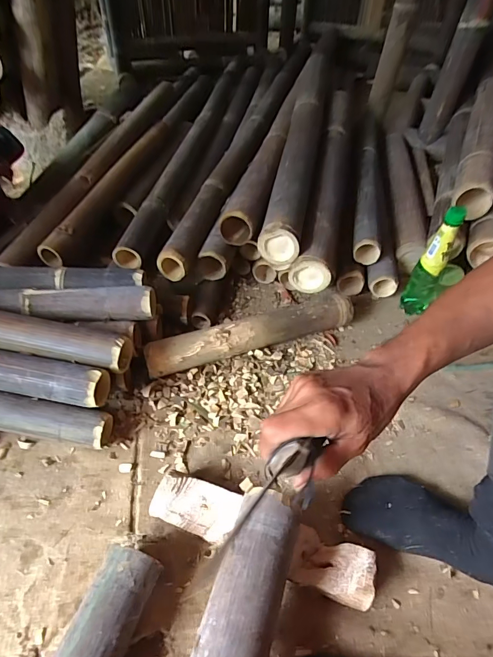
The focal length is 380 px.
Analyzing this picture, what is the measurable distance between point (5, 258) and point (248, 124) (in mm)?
792

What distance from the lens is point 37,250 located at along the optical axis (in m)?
0.789

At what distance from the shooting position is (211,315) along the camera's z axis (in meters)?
0.795

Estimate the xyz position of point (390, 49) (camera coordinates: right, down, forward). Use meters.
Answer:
(0.372, -0.712, 1.138)

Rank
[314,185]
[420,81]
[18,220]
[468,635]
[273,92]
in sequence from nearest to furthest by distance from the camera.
[468,635]
[314,185]
[18,220]
[273,92]
[420,81]

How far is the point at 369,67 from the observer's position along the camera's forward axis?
1.788 metres

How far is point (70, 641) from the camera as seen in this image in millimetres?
361

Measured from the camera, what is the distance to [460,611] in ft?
1.459

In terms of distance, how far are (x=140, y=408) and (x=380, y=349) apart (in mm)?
419

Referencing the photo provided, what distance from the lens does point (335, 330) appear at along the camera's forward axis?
2.584 ft

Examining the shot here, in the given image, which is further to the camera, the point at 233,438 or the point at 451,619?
the point at 233,438

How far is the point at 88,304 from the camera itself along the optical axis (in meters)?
0.651

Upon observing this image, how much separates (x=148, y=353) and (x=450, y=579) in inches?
22.08

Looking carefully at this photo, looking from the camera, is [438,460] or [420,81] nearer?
[438,460]

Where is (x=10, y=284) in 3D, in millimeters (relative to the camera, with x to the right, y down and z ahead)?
(-425, -74, 688)

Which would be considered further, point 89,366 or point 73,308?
point 73,308

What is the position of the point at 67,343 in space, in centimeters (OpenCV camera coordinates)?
(-27.7, 2.7, 57.8)

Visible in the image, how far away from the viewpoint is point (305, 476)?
1.018ft

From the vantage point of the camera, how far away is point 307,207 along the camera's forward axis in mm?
798

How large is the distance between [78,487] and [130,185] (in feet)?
3.055

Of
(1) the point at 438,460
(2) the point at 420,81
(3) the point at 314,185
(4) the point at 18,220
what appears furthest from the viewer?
(2) the point at 420,81

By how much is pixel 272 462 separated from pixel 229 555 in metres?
0.170

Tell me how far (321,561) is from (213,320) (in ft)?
1.605
